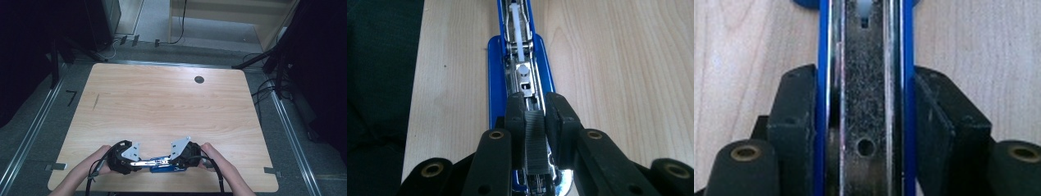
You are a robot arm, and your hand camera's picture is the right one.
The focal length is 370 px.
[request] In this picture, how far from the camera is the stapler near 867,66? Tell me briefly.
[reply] Maybe 89 mm.
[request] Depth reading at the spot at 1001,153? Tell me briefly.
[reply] The spot at 1001,153 sits about 72 mm away.
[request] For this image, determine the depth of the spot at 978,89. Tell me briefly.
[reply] Roughly 133 mm.
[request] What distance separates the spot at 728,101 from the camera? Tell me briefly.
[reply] About 122 mm from the camera.
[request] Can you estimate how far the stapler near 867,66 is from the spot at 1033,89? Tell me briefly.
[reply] Just about 76 mm.
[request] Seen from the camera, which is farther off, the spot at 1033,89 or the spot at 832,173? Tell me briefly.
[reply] Farther: the spot at 1033,89
